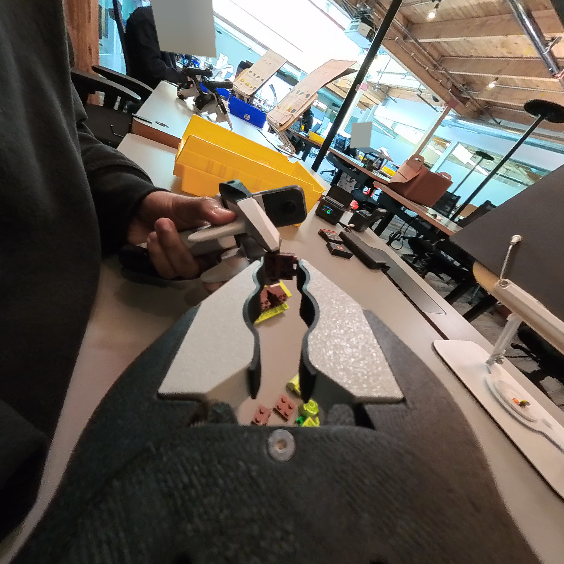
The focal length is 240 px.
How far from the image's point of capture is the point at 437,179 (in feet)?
6.76

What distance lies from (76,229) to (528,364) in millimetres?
3426

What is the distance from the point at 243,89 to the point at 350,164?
139.7 centimetres

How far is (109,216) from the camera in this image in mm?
246

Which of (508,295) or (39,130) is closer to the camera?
(39,130)

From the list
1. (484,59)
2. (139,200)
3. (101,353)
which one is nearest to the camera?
(101,353)

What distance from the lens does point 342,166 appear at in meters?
2.82

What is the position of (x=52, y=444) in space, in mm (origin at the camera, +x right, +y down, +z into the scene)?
(-132, 93, 136)

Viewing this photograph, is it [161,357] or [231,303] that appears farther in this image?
[231,303]

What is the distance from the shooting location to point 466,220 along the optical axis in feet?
7.27

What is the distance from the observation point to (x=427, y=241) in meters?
1.88

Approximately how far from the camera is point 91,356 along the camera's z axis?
0.585 ft

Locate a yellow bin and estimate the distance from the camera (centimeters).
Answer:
(238,170), 44.2 centimeters

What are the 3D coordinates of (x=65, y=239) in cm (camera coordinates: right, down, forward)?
(-16.0, -3.1, 17.5)

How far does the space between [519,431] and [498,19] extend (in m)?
6.40

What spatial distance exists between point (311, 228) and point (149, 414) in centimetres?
57.9

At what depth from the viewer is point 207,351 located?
75 mm

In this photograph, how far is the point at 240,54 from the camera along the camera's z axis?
4758mm
